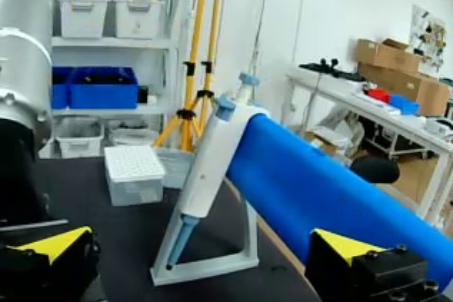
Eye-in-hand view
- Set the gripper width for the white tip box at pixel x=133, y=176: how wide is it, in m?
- About 0.111 m, judging by the image.
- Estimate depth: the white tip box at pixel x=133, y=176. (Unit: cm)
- It's about 54.1 cm away.
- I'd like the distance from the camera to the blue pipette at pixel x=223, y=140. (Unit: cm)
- Estimated at 26.7 cm.
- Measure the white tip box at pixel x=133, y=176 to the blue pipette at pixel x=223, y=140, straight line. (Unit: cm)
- They're about 32.0 cm apart.
